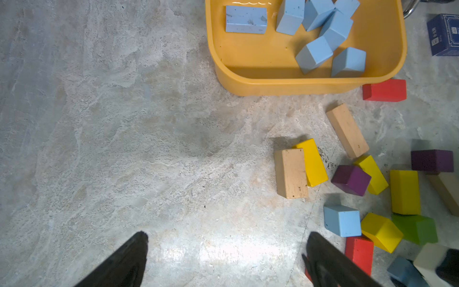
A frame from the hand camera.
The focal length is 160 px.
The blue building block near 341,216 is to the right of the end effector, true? Yes
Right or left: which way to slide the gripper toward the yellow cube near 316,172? Right
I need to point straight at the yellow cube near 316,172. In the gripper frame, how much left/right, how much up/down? 0.126 m right and 0.046 m down
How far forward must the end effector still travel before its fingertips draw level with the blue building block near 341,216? 0.086 m
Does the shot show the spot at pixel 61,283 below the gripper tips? Yes
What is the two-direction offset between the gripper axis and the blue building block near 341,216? 0.150 m right and 0.083 m down
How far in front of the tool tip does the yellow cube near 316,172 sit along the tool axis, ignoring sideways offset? 0.124 m
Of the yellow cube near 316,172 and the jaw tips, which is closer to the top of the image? The yellow cube near 316,172
